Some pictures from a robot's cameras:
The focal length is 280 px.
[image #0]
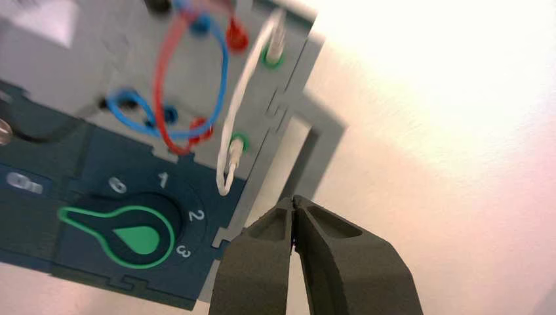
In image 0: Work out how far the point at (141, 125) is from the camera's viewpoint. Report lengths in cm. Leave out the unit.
17.5
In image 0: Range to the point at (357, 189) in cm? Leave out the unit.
20.7
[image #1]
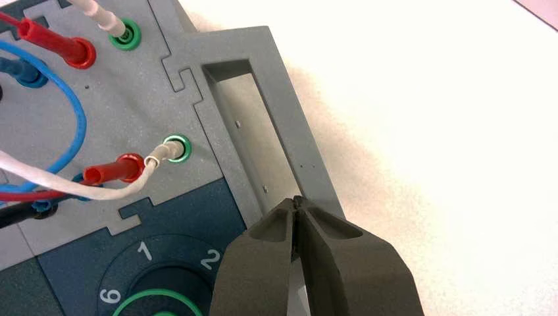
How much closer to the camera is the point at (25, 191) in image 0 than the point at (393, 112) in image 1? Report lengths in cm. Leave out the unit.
4.3
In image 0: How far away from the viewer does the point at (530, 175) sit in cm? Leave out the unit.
22.1
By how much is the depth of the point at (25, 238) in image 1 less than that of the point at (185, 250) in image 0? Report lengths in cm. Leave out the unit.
6.9
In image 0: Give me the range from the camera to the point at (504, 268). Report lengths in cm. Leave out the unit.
24.0
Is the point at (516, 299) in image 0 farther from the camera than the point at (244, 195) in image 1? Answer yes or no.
Yes.
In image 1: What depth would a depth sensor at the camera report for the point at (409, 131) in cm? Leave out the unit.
22.1
